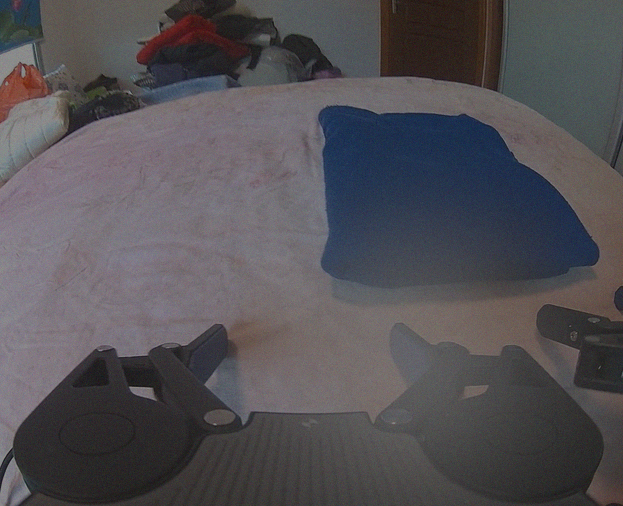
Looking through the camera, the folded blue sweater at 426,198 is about 0.182m away.
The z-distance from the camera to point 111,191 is 0.296m.
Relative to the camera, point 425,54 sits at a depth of 1.881m.
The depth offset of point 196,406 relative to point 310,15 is -1.672m.
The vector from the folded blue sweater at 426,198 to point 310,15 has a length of 2.329m.
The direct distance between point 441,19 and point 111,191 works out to 2.544m.
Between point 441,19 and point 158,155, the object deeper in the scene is point 441,19.
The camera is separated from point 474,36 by 1.718m.
